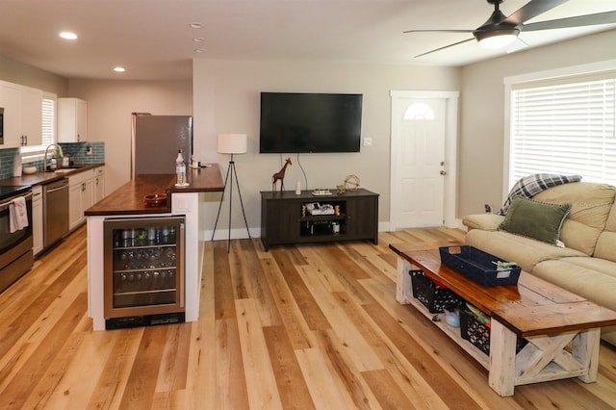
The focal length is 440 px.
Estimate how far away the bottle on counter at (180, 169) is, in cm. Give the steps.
Opposite edges: (179, 149), (181, 186)
Real size ≈ 28.2 cm
Size in the image = √((181 − 179)² + (186 − 149)²) = 37 px
Depth = focal length × real size ÷ size in the image = 440 × 28.2 ÷ 37 = 335.4 cm
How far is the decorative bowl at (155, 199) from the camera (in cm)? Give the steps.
Opposite edges: (144, 199), (166, 199)
Real size ≈ 17.1 cm
Size in the image = 166 − 144 = 22 px
Depth = focal length × real size ÷ size in the image = 440 × 17.1 ÷ 22 = 342.0 cm
